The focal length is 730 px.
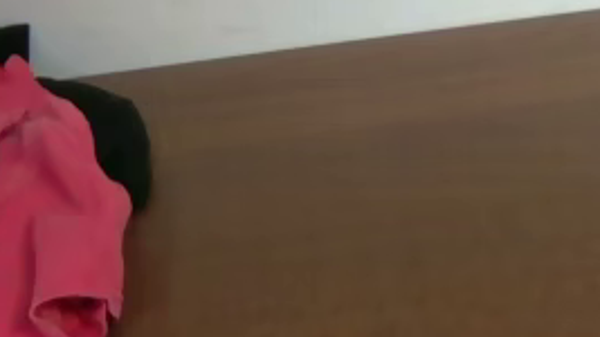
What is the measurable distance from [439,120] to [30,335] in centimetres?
28.5

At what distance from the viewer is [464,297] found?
1.155 feet

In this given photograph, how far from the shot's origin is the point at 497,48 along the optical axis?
57.5 centimetres

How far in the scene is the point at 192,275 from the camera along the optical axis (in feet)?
1.290

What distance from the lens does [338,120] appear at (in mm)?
511

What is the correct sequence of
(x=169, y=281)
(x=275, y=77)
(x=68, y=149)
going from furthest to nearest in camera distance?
(x=275, y=77) → (x=68, y=149) → (x=169, y=281)

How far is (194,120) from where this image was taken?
0.539m

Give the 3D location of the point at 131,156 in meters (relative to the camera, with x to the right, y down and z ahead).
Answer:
(-0.106, -0.009, 0.478)

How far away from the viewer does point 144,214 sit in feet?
1.464

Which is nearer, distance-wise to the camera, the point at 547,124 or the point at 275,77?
the point at 547,124

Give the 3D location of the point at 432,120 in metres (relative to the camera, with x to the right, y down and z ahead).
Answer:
(0.091, -0.033, 0.494)

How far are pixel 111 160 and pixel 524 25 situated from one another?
1.178 feet

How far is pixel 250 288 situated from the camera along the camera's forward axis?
378 millimetres

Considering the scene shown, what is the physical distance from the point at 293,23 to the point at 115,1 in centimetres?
14.5

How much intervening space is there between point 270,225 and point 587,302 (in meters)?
0.174

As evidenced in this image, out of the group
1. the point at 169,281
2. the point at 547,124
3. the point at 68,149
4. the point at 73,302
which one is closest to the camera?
the point at 73,302

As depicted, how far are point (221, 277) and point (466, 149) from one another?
176 mm

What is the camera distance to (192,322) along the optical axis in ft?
1.196

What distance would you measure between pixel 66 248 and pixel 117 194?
0.191ft

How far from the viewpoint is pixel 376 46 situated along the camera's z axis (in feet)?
1.995

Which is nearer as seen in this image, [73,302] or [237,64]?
[73,302]

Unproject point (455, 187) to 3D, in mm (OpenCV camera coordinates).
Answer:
(92, 11, 426)
